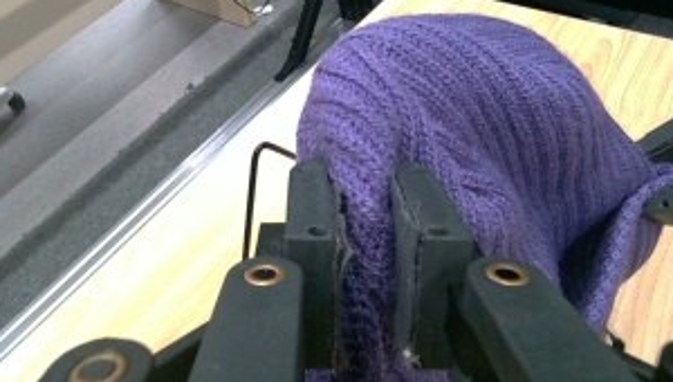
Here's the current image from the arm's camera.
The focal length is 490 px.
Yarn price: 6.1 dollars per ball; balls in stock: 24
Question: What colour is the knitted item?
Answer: Purple.

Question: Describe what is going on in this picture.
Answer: A black gripper is pinching a piece of soft knitted fabric between its two jaws above a table. Another dark gripper-like part touches the fabric at the right edge. Beyond the table, a grey floor can be seen.

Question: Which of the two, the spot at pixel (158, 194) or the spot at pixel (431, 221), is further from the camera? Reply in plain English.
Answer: It's the spot at pixel (158, 194).

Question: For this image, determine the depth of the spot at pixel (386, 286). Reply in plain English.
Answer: Around 9 centimetres.

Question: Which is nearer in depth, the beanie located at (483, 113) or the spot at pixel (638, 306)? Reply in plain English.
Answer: The closer one is the beanie located at (483, 113).

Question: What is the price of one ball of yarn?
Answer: 6.1 dollars

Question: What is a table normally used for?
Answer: It gives a flat surface for putting things on or working at.

